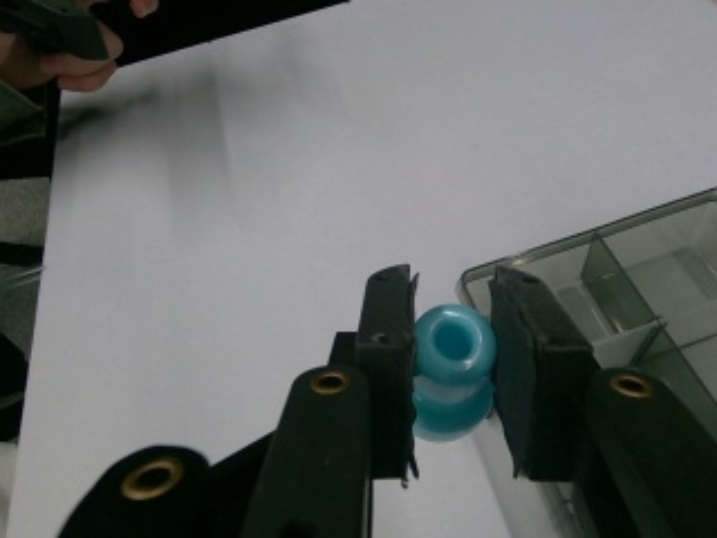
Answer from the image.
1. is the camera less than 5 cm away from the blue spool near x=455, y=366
no
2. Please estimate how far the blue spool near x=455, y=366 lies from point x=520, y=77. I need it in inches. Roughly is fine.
12 in
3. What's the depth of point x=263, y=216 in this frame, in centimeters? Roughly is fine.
31 cm
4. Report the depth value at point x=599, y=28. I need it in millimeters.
351 mm
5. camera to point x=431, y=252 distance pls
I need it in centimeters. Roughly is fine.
27 cm
